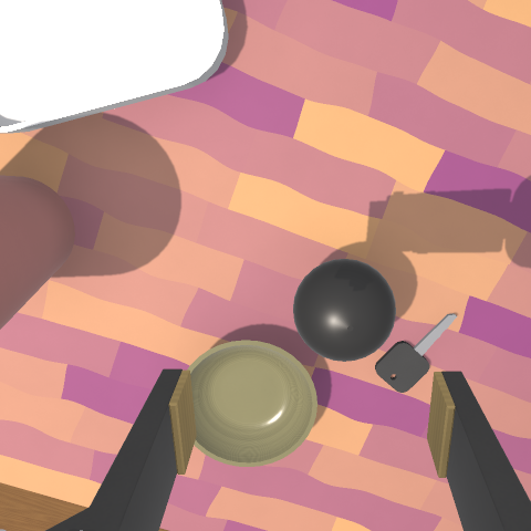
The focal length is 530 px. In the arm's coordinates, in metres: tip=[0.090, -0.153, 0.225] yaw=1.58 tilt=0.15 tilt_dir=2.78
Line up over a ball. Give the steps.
Ball: at (344, 310)
Where the gripper would land: (297, 264)
Gap right in the picture ~ 0.023 m
Gap up in the picture ~ -0.010 m
Picture right, in the arm's axes = (cos(yaw), sin(yaw)) = (cos(1.58), sin(1.58)) = (-0.009, 1.000)
Picture up, in the arm's axes = (-sin(yaw), cos(yaw)) = (-1.000, -0.009)
Move = gap right * picture right + gap up * picture up = 0.023 * (-0.009, 1.000) + (-0.010) * (-1.000, -0.009) = (0.010, 0.023) m
New position = tip + move = (0.090, -0.153) + (0.010, 0.023) = (0.100, -0.130) m
Distance to move = sqrt(0.010**2 + 0.023**2) = 0.025 m
Lined up already (within 0.02 m)? 0.025 >= 0.02, so no
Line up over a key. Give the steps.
Key: at (409, 358)
Where the gripper would land: (297, 264)
Gap right in the picture ~ 0.069 m
Gap up in the picture ~ -0.061 m
Picture right, in the arm's axes = (cos(yaw), sin(yaw)) = (cos(1.58), sin(1.58)) = (-0.009, 1.000)
Picture up, in the arm's axes = (-sin(yaw), cos(yaw)) = (-1.000, -0.009)
Move = gap right * picture right + gap up * picture up = 0.069 * (-0.009, 1.000) + (-0.061) * (-1.000, -0.009) = (0.060, 0.070) m
New position = tip + move = (0.090, -0.153) + (0.060, 0.070) = (0.150, -0.083) m
Distance to move = sqrt(0.060**2 + 0.070**2) = 0.092 m
Lined up already (within 0.02 m)? 0.092 >= 0.02, so no
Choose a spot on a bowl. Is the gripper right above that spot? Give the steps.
Bowl: at (251, 403)
Where the gripper would land: (297, 264)
Gap right in the picture ~ -0.029 m
Gap up in the picture ~ -0.089 m
Picture right, in the arm's axes = (cos(yaw), sin(yaw)) = (cos(1.58), sin(1.58)) = (-0.009, 1.000)
Picture up, in the arm's axes = (-sin(yaw), cos(yaw)) = (-1.000, -0.009)
Move = gap right * picture right + gap up * picture up = -0.029 * (-0.009, 1.000) + (-0.089) * (-1.000, -0.009) = (0.089, -0.028) m
New position = tip + move = (0.090, -0.153) + (0.089, -0.028) = (0.179, -0.181) m
Distance to move = sqrt(0.089**2 + (-0.028)**2) = 0.093 m
Lined up (within 0.02 m)? 0.093 >= 0.02, so no
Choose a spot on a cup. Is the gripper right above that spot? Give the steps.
Cup: at (8, 249)
Where the gripper would land: (297, 264)
Gap right in the picture ~ -0.119 m
Gap up in the picture ~ 0.032 m
Picture right, in the arm's axes = (cos(yaw), sin(yaw)) = (cos(1.58), sin(1.58)) = (-0.009, 1.000)
Picture up, in the arm's axes = (-sin(yaw), cos(yaw)) = (-1.000, -0.009)
Move = gap right * picture right + gap up * picture up = -0.119 * (-0.009, 1.000) + 0.032 * (-1.000, -0.009) = (-0.031, -0.119) m
New position = tip + move = (0.090, -0.153) + (-0.031, -0.119) = (0.059, -0.272) m
Distance to move = sqrt((-0.031)**2 + (-0.119)**2) = 0.123 m
Lined up (within 0.02 m)? 0.123 >= 0.02, so no
